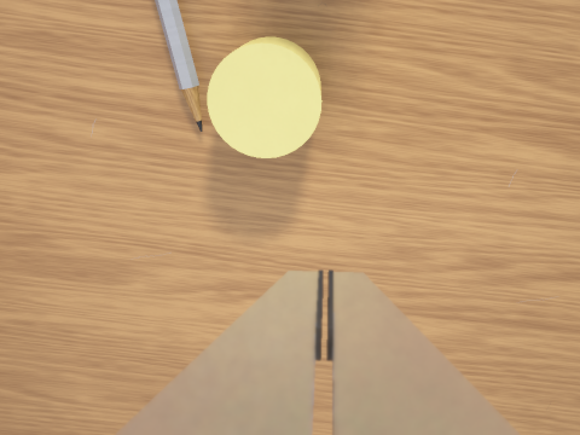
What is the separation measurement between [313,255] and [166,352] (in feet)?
0.26

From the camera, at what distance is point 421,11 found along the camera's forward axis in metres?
0.21

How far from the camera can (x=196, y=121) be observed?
220 millimetres

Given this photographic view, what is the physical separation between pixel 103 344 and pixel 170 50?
13.2cm

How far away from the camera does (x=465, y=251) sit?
23.8 centimetres

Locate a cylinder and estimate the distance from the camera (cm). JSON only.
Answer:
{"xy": [266, 98], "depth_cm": 18.9}

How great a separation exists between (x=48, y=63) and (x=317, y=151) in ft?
0.34

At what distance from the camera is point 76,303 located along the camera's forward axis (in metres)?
0.26

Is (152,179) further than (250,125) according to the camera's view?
Yes

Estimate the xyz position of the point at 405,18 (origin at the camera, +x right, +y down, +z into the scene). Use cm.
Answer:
(4.1, -7.1, 20.8)

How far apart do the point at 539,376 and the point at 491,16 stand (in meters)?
0.16

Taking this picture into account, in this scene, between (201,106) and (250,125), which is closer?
(250,125)

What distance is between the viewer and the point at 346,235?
0.24 metres

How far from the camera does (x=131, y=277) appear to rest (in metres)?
0.25

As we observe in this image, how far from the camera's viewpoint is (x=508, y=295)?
245mm

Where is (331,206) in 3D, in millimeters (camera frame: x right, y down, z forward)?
(17, -5, 234)

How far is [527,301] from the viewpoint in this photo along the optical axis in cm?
24.5
